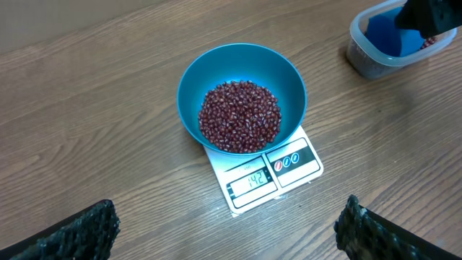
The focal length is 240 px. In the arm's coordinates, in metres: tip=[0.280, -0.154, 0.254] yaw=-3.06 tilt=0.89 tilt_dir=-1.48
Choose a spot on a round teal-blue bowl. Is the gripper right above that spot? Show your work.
Round teal-blue bowl: at (236, 61)
Where the gripper would land: (231, 232)
Error right in the image ≈ 0.006 m
Error up in the image ≈ 0.236 m
Image right, in the arm's axes = (cos(yaw), sin(yaw)) = (cos(-3.06), sin(-3.06)) = (-0.997, -0.082)
Image up, in the arm's axes = (-sin(yaw), cos(yaw)) = (0.082, -0.997)
Move = error right · image right + error up · image up = 0.006 · (-0.997, -0.082) + 0.236 · (0.082, -0.997) = (0.013, -0.236) m
Goal = tip + move = (0.280, -0.154) + (0.013, -0.236) = (0.293, -0.390) m
Length of the move = √(0.013² + (-0.236)²) = 0.236 m
Lined up (within 0.02 m)? 0.236 ≥ 0.02, so no
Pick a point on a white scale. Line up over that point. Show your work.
White scale: at (257, 177)
Where the gripper would land: (231, 232)
Error right in the image ≈ 0.038 m
Error up in the image ≈ 0.074 m
Image right, in the arm's axes = (cos(yaw), sin(yaw)) = (cos(-3.06), sin(-3.06)) = (-0.997, -0.082)
Image up, in the arm's axes = (-sin(yaw), cos(yaw)) = (0.082, -0.997)
Move = error right · image right + error up · image up = 0.038 · (-0.997, -0.082) + 0.074 · (0.082, -0.997) = (-0.032, -0.077) m
Goal = tip + move = (0.280, -0.154) + (-0.032, -0.077) = (0.248, -0.231) m
Length of the move = √((-0.032)² + (-0.077)²) = 0.083 m
Lined up before moving (within 0.02 m)? 0.083 ≥ 0.02, so no
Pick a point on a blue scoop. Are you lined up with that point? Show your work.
Blue scoop: at (397, 42)
Where the gripper would land: (231, 232)
Error right in the image ≈ 0.256 m
Error up in the image ≈ 0.268 m
Image right, in the arm's axes = (cos(yaw), sin(yaw)) = (cos(-3.06), sin(-3.06)) = (-0.997, -0.082)
Image up, in the arm's axes = (-sin(yaw), cos(yaw)) = (0.082, -0.997)
Move = error right · image right + error up · image up = 0.256 · (-0.997, -0.082) + 0.268 · (0.082, -0.997) = (-0.233, -0.288) m
Goal = tip + move = (0.280, -0.154) + (-0.233, -0.288) = (0.047, -0.442) m
Length of the move = √((-0.233)² + (-0.288)²) = 0.370 m
Lined up (within 0.02 m)? 0.370 ≥ 0.02, so no
